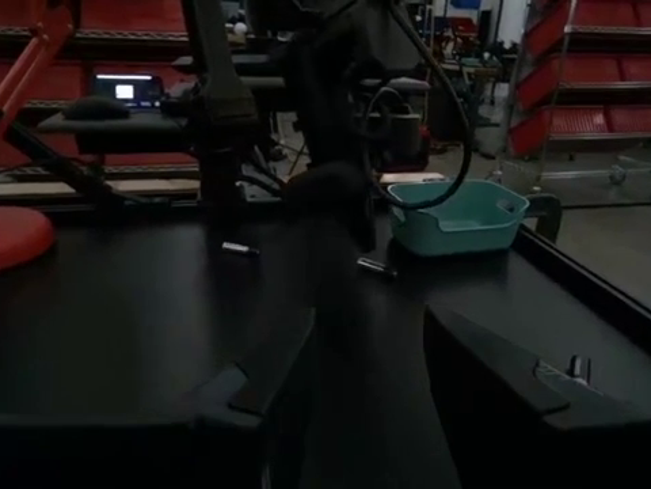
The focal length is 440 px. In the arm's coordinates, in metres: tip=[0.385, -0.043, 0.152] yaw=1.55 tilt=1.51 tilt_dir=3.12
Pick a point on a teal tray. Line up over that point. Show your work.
Teal tray: pixel (419, 228)
Where the gripper would land: below the picture
Offset right in the picture ≈ 0.097 m
Offset up in the picture ≈ 0.367 m
Picture right, in the arm's axes = (cos(yaw), sin(yaw)) = (cos(1.55), sin(1.55)) = (0.021, 1.000)
Picture up, in the arm's axes = (-sin(yaw), cos(yaw)) = (-1.000, 0.021)
Move = offset right × picture right + offset up × picture up = 0.097 × (0.021, 1.000) + 0.367 × (-1.000, 0.021) = (-0.365, 0.105) m
Goal = tip + move = (0.385, -0.043) + (-0.365, 0.105) = (0.020, 0.062) m
Distance to move = √((-0.365)² + 0.105²) = 0.380 m
Already lined up (within 0.02 m)? 0.380 ≥ 0.02, so no
